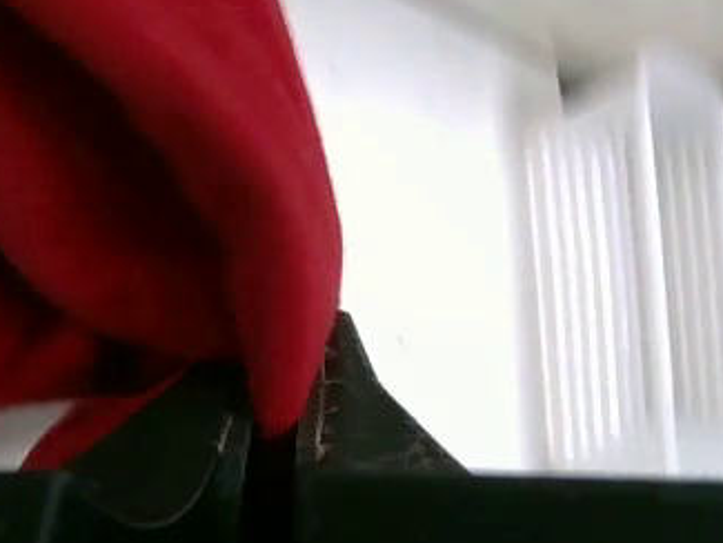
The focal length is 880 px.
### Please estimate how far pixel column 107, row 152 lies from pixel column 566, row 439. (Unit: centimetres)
58.0 centimetres.

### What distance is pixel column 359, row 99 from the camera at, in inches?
19.1 inches.

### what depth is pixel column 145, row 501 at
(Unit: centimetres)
6.9 centimetres.

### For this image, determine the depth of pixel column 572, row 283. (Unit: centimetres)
64.5 centimetres.

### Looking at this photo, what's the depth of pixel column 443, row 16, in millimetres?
568 millimetres.

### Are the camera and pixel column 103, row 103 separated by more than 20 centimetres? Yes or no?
No.

